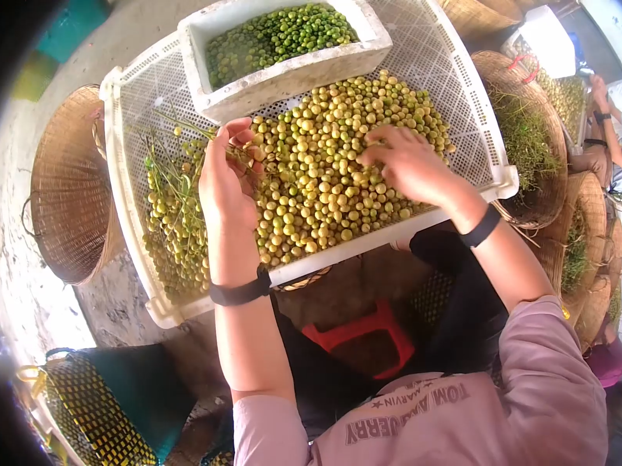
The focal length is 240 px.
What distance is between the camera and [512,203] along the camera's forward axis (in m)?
0.58

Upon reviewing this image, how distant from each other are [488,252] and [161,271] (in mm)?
574

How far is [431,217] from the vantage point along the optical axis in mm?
385

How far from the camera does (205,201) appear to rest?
227 millimetres

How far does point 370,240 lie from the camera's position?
0.39 meters

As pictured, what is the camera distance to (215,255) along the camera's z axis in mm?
238

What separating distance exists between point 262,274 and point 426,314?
0.78 meters

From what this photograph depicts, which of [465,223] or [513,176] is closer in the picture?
[465,223]

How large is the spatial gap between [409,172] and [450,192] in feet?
0.20

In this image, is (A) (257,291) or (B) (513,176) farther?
(B) (513,176)

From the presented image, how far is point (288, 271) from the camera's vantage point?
389 millimetres

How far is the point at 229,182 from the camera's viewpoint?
0.23m

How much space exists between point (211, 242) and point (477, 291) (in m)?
0.58

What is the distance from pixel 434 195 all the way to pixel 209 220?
27.4cm

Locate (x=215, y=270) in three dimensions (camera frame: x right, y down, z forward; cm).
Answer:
(-10.4, 3.9, 24.2)

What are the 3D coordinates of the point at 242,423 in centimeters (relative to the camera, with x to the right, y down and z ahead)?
(-9.5, 22.9, 21.6)

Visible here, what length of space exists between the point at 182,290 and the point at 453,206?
1.607 ft

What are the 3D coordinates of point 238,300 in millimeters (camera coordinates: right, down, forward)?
(-82, 74, 253)

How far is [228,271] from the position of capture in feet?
0.78

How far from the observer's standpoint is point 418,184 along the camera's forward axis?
0.961ft
